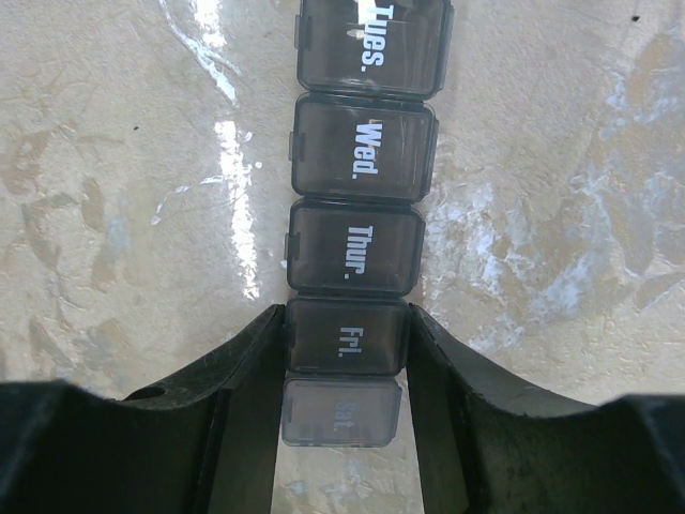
Ignore everything else; how wide is the lid at pixel (360,149)? No need to be exact. Tell me briefly.

I'd say 3 centimeters.

What is the maximum extent of the lid at pixel (360,149)? No need to be exact. Tell me briefly.

About 4 centimeters.

I need the width of the organiser at pixel (353,248). No need to be exact. Tell me briefly.

Around 3 centimeters across.

real length of the organiser at pixel (353,248)? No need to be exact. Tell me briefly.

Looks like 4 centimeters.

Not the pixel distance, the real one: how far is the organiser at pixel (353,248) from the lid at pixel (360,149)? No need to be exact. Tell me briefly.

Looks like 3 centimeters.

